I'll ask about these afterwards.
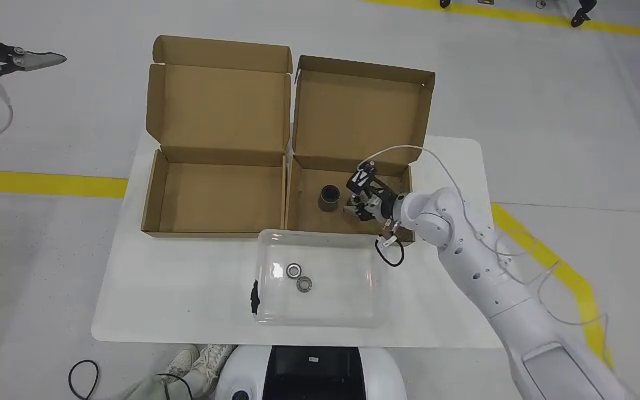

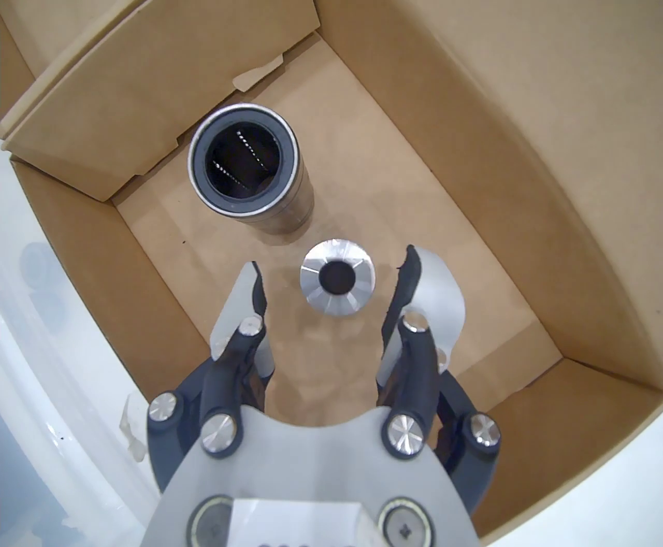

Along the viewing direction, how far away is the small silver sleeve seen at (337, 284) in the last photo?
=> Approx. 5 in
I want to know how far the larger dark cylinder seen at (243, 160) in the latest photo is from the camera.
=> Approx. 5 in
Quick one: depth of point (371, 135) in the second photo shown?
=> Approx. 7 in
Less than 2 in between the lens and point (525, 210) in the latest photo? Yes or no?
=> No
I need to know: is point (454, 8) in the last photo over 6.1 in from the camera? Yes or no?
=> No
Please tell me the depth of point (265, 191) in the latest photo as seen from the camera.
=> Approx. 4 in
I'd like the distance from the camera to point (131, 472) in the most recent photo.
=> Approx. 8 in
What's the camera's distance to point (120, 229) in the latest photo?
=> Approx. 7 in
